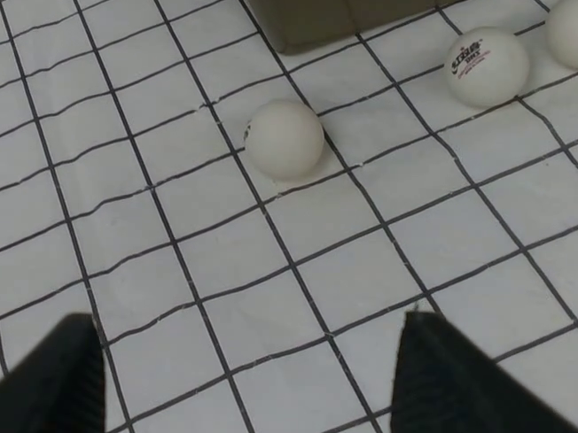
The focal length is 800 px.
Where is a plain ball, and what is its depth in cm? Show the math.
Pixel: (284, 138)
Opposite edges: (253, 116), (316, 163)
Size in pixels = √((316 − 253)² + (163 − 116)²) = 79 px
Actual size ≈ 3.9 cm
Depth = focal length × actual size ÷ size in pixels = 800 × 3.9 ÷ 79 = 39.5 cm
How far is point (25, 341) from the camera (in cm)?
38.0
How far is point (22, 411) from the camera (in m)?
0.09
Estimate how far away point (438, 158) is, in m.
0.40
